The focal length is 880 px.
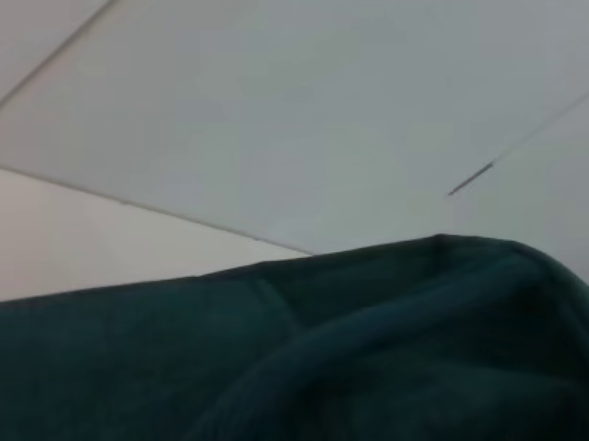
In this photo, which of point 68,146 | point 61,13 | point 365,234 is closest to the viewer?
point 61,13

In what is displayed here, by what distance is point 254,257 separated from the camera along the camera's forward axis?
0.602m

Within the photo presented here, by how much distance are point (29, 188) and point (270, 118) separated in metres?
0.133

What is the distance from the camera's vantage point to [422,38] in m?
0.487

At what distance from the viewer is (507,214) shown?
76.9 centimetres

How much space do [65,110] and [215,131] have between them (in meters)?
0.090

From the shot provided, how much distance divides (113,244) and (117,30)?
5.16 inches

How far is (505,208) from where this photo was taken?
757 millimetres

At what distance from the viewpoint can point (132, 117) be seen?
1.469ft

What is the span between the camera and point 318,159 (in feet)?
1.822

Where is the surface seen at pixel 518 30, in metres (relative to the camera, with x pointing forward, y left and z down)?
(0.520, -0.135, -0.115)

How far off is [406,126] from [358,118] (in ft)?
0.145

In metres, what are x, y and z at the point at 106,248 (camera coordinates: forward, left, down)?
(0.472, 0.099, 0.015)

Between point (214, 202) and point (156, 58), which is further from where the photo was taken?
point (214, 202)

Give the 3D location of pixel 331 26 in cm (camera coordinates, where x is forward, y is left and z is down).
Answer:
(44.7, -1.9, -10.0)

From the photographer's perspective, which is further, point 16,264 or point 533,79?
point 533,79

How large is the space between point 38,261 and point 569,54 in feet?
1.173

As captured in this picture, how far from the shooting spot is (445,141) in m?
0.605

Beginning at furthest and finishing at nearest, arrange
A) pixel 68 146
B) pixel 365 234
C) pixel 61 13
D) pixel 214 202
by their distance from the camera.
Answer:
1. pixel 365 234
2. pixel 214 202
3. pixel 68 146
4. pixel 61 13

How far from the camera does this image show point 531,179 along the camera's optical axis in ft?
2.372

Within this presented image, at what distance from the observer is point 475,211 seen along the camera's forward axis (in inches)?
28.97

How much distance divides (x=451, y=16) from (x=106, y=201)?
0.712 ft

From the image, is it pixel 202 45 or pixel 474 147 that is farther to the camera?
pixel 474 147
